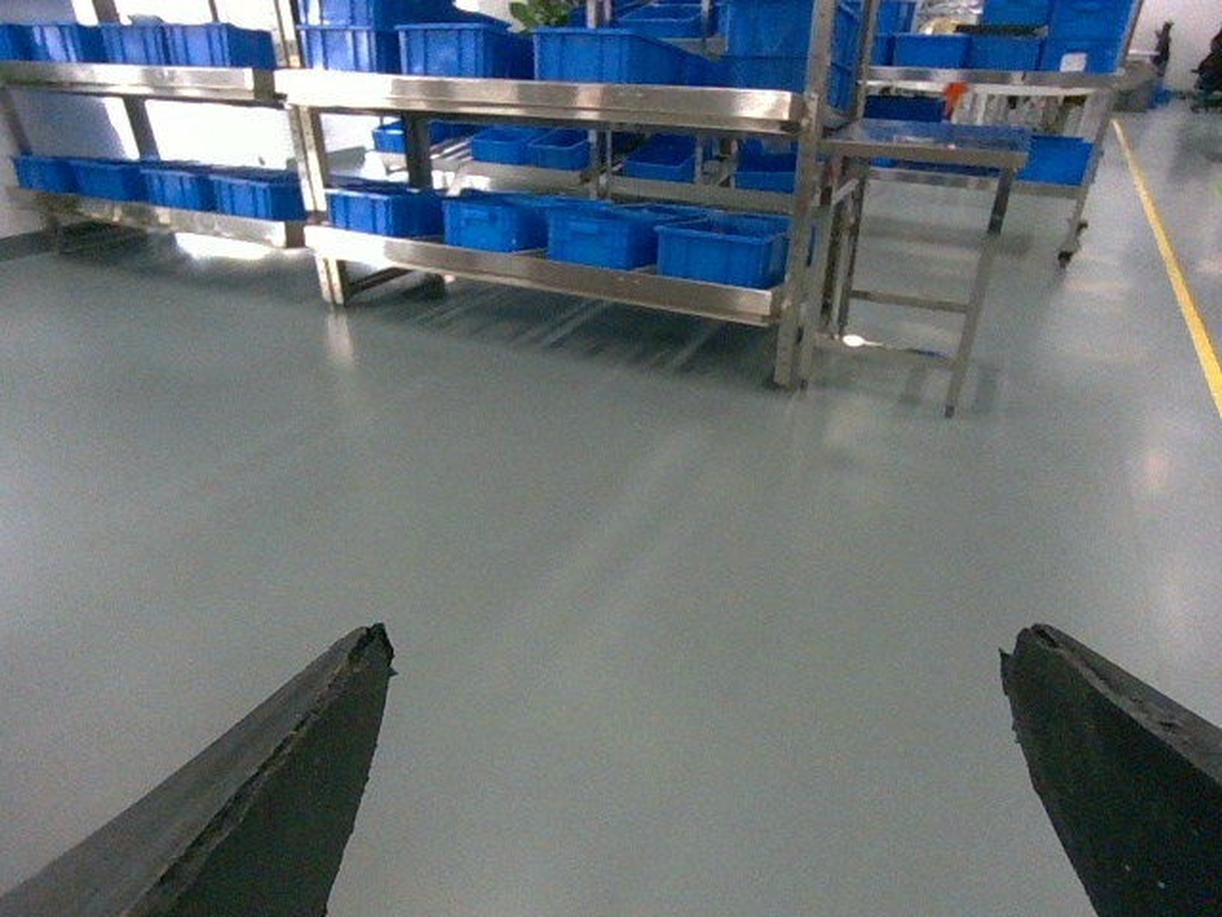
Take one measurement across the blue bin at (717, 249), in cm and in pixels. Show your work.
True size ≈ 40.0 cm
Edge pixels: (658, 246), (786, 253)
Size in the image = √((786 - 658)² + (253 - 246)²) = 128 px
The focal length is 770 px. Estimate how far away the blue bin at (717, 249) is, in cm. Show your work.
Distance from the camera = focal length · true size / size in the image = 770 · 40.0 / 128 = 240.6 cm
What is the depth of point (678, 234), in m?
2.324
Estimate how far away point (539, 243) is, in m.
2.796
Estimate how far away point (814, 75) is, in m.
2.042
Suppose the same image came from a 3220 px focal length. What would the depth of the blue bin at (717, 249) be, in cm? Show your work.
Distance from the camera = focal length · true size / size in the image = 3220 · 40.0 / 128 = 1006.2 cm
